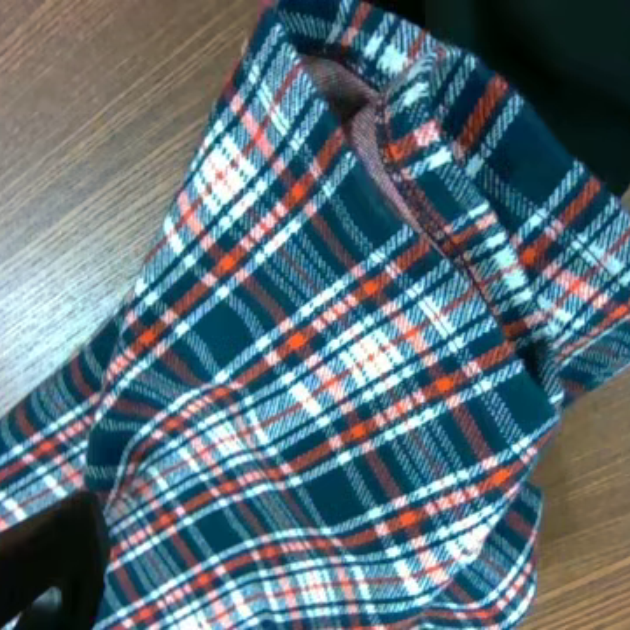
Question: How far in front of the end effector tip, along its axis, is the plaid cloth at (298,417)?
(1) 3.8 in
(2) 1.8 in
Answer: 1

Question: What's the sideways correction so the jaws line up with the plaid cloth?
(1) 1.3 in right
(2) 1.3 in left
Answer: 2

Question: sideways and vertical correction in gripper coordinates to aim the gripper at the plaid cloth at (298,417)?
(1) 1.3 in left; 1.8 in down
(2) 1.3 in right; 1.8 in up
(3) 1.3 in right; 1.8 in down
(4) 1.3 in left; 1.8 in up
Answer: 1

